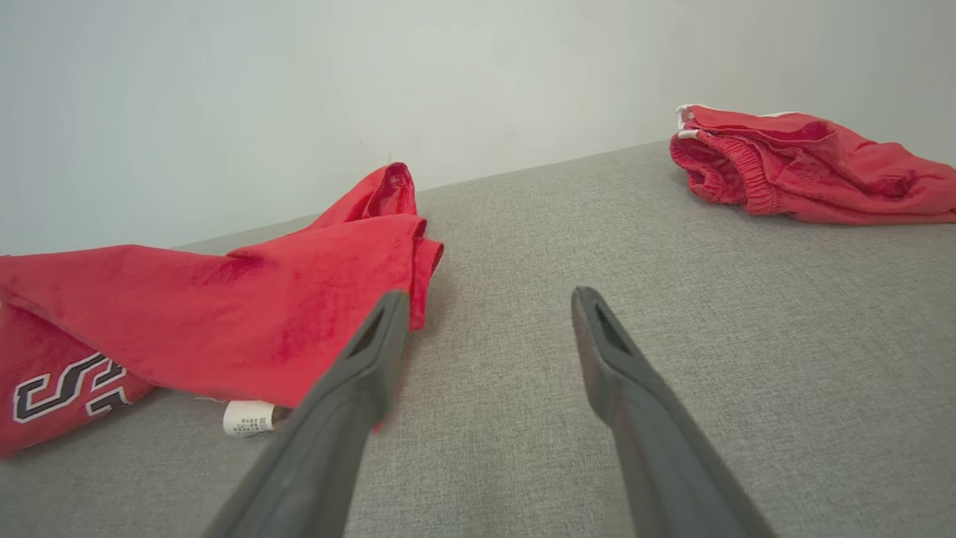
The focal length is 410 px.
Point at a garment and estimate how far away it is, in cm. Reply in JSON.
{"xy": [776, 164], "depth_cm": 26.6}
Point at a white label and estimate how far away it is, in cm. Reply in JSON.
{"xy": [246, 418], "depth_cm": 20.1}
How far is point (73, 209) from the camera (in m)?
0.644
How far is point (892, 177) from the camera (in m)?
0.253
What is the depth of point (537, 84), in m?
0.582
